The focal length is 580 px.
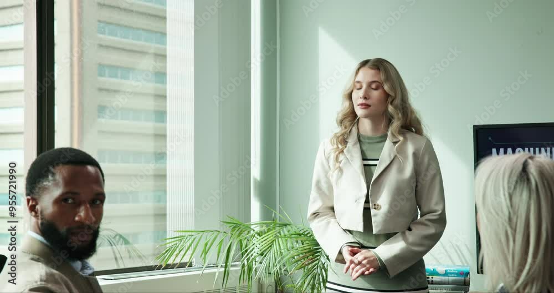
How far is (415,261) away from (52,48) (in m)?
2.40

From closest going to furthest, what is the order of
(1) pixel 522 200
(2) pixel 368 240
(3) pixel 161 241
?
(1) pixel 522 200, (2) pixel 368 240, (3) pixel 161 241

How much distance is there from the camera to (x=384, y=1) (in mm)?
4191

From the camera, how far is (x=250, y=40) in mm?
4633

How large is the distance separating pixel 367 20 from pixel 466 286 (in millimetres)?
2012

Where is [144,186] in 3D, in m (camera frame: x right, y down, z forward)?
(-0.89, 0.27, 3.89)

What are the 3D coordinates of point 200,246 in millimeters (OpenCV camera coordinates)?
(-550, 718, 4180)

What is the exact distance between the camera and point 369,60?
9.07 ft

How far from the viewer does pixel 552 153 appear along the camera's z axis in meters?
3.25

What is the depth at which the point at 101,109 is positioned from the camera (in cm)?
368

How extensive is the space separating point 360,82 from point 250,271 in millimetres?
1478

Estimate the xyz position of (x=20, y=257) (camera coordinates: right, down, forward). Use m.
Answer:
(-0.53, 0.23, 1.20)

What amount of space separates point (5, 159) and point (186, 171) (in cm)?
124

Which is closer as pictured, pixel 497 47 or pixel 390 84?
pixel 390 84

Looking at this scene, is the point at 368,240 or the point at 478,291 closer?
the point at 368,240

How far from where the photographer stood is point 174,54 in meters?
4.12

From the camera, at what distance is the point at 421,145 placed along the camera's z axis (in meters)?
2.61

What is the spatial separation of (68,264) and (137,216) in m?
2.65

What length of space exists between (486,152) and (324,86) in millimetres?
1442

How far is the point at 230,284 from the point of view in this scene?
4246 millimetres

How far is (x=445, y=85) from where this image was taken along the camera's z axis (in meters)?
3.87

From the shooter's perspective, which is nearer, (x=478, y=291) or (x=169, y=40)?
(x=478, y=291)

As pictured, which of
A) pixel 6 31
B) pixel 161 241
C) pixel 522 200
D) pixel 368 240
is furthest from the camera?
pixel 161 241
